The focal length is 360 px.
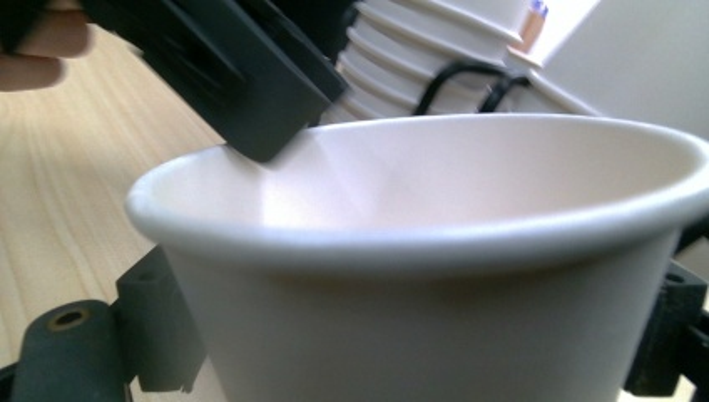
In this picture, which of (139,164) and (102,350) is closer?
(102,350)

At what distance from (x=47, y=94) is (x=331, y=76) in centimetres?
23.5

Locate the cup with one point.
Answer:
(435,277)

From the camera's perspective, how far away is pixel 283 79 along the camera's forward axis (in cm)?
6.7

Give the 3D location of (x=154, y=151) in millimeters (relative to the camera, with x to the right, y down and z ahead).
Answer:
(-135, -34, 245)

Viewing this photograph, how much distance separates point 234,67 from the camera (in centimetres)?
7.3

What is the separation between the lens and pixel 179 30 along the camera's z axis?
7.3cm

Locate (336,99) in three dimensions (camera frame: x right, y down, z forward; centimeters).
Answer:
(-0.7, -4.2, 14.8)

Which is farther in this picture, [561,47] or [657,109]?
[561,47]

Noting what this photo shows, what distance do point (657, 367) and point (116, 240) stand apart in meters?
0.21

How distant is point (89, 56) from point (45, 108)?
0.345 feet

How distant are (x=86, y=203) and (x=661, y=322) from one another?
235 millimetres

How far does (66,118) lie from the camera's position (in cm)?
24.2

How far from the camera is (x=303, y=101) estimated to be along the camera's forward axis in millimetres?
68

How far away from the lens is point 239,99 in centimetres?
6.8

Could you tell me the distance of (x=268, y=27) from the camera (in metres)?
0.14

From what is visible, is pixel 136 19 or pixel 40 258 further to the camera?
pixel 40 258

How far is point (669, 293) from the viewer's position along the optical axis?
0.221 feet
